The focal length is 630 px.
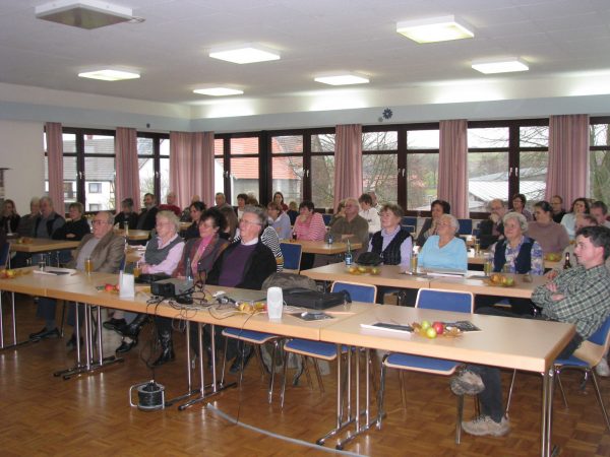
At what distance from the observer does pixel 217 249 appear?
5324 mm

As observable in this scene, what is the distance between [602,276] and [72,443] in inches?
130

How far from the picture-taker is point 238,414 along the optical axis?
13.6 ft

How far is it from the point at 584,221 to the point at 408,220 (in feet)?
18.8

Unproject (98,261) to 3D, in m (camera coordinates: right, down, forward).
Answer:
(-1.90, 0.30, 5.77)

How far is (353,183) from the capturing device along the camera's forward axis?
1220cm

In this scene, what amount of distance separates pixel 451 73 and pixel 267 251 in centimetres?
582

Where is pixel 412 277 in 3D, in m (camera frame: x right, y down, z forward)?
(0.87, 0.40, 5.09)

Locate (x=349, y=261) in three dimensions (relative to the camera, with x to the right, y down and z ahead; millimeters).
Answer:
(425, 317, 6023)

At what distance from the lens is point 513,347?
2.94 metres

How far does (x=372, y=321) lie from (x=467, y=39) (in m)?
4.61

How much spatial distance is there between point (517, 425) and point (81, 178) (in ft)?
33.9

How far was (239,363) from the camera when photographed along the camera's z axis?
5.07m

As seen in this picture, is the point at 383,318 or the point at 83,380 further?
the point at 83,380

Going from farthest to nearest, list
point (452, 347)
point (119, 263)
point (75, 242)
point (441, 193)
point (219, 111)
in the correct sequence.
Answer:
1. point (219, 111)
2. point (441, 193)
3. point (75, 242)
4. point (119, 263)
5. point (452, 347)

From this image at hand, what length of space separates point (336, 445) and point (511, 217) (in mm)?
2739

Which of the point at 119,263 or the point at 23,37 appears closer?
the point at 119,263

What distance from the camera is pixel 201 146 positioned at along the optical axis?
14188 millimetres

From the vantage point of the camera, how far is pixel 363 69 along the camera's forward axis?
30.1ft

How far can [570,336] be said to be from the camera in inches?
130

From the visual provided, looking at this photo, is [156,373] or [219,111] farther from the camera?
[219,111]

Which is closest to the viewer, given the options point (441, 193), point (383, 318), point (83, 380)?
point (383, 318)

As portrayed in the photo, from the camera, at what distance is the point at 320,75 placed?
9.66m
